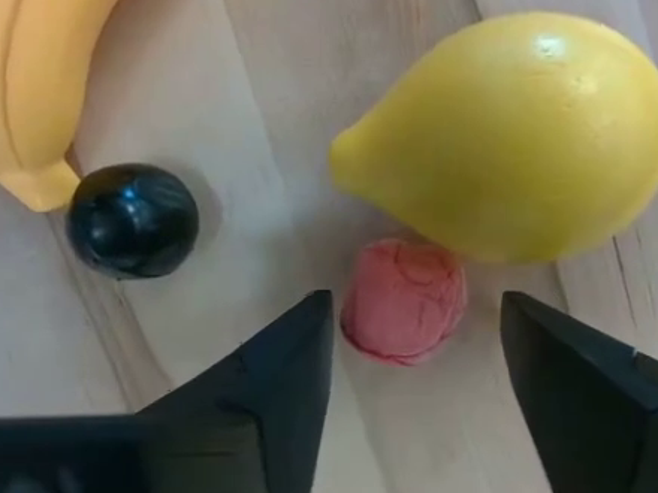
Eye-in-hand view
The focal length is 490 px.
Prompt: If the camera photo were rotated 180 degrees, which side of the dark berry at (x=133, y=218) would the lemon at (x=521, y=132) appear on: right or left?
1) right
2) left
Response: 2

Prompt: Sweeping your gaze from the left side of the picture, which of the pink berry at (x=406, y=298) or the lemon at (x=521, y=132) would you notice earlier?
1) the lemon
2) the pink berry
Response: 2

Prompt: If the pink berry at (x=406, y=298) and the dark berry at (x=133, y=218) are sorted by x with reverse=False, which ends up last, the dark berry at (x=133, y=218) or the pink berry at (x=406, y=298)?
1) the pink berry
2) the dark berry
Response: 1

